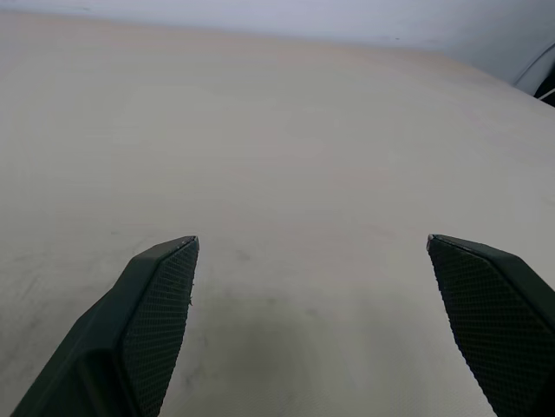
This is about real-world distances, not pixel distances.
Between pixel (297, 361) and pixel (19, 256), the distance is 0.139 meters.
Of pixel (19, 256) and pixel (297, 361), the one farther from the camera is pixel (19, 256).
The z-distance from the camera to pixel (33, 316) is 0.139 meters.
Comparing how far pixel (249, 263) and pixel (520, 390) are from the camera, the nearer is pixel (520, 390).
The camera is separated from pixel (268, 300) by 0.154 meters.
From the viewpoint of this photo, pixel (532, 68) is 0.847 meters away.
